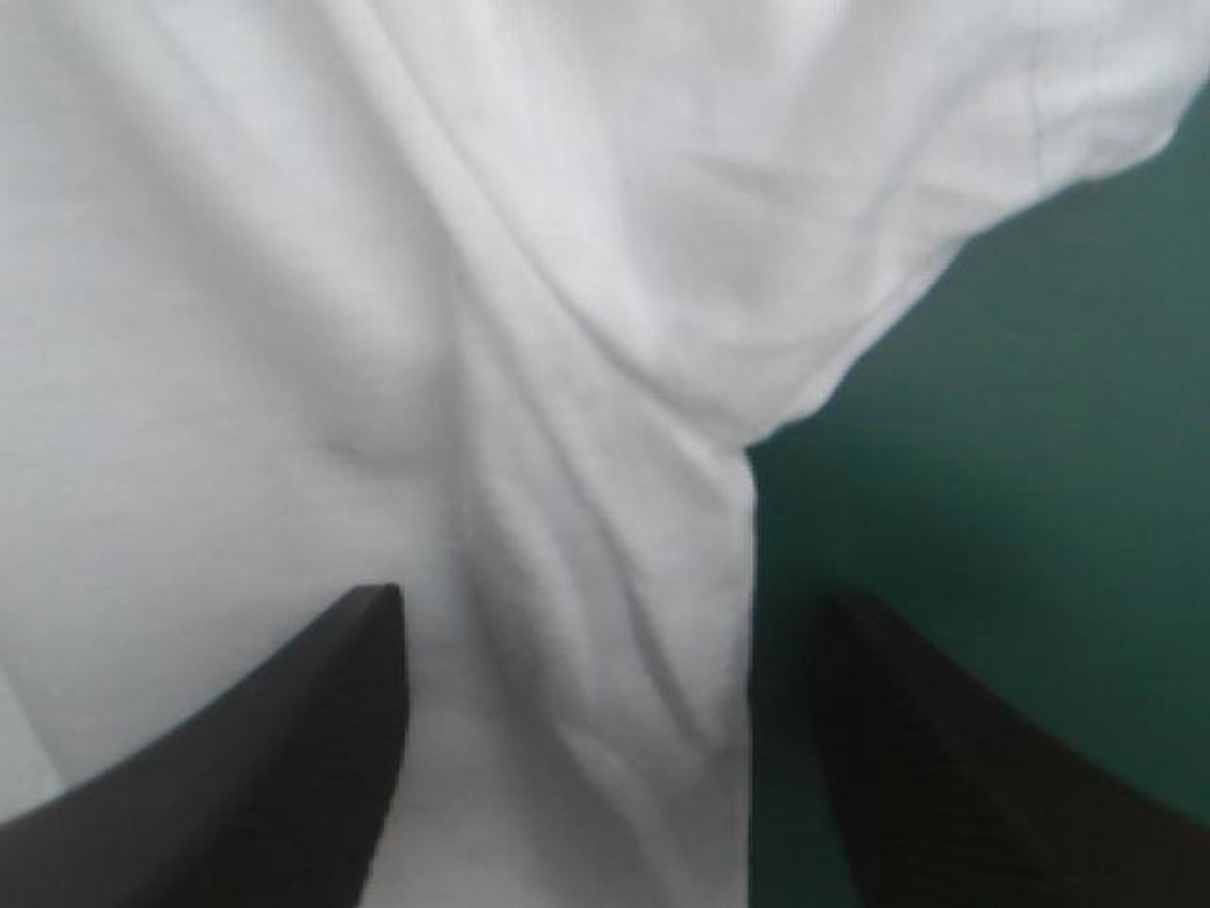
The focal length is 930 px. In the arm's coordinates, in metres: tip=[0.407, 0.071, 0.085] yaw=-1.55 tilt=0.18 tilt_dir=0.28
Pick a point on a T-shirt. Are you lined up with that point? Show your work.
T-shirt: pixel (435, 297)
Where the gripper would land: (613, 655)
Error right in the image ≈ -0.023 m
Error up in the image ≈ 0.046 m
Image right, in the arm's axes = (cos(yaw), sin(yaw)) = (cos(-1.55), sin(-1.55)) = (0.021, -1.000)
Image up, in the arm's axes = (-sin(yaw), cos(yaw)) = (1.000, 0.021)
Move = error right × image right + error up × image up = -0.023 × (0.021, -1.000) + 0.046 × (1.000, 0.021) = (0.046, 0.024) m
Goal = tip + move = (0.407, 0.071) + (0.046, 0.024) = (0.453, 0.095) m
Length of the move = √(0.046² + 0.024²) = 0.052 m
Lined up (within 0.02 m)? 0.052 ≥ 0.02, so no
